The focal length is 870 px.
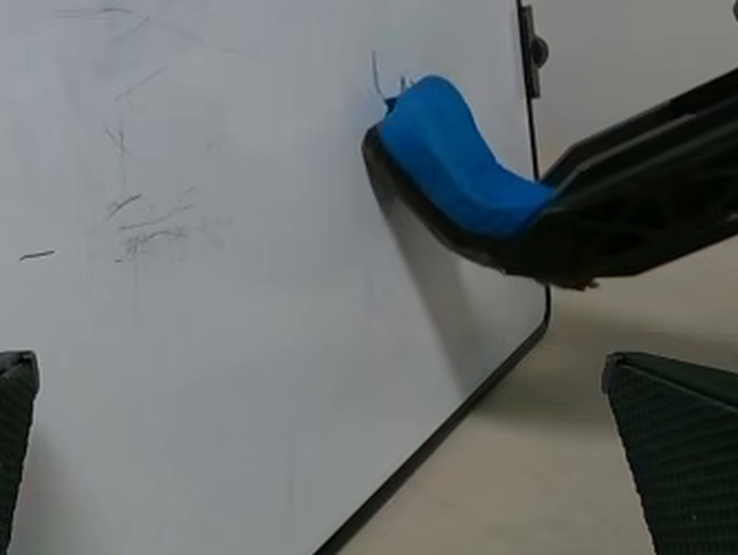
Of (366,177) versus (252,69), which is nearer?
(252,69)

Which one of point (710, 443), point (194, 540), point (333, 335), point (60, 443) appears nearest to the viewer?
point (710, 443)

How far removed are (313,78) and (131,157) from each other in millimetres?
60

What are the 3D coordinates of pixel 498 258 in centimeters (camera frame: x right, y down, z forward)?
(3.0, -0.4, 21.1)

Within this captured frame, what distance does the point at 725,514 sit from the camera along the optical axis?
0.084 meters

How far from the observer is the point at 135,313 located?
136mm

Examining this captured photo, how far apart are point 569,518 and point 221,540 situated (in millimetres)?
89

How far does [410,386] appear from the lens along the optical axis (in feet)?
0.733

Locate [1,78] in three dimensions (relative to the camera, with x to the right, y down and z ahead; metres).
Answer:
(-0.050, -0.028, 0.114)

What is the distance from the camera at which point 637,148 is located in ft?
0.673

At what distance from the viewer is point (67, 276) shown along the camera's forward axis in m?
0.124

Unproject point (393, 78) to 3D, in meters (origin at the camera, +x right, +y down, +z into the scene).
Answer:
(0.005, -0.049, 0.216)

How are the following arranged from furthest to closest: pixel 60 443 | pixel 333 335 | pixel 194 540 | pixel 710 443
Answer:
pixel 333 335 > pixel 194 540 > pixel 60 443 > pixel 710 443

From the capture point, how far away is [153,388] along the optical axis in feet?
0.456

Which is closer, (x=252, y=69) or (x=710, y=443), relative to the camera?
(x=710, y=443)

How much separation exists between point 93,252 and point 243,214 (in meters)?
0.040

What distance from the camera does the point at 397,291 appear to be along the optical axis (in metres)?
0.217

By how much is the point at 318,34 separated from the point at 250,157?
0.039 metres

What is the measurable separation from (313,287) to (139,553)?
2.73 inches

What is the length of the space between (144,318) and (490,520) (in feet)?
0.344

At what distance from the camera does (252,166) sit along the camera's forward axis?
166 mm

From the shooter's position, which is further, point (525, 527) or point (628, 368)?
point (525, 527)

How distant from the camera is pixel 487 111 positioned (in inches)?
10.86
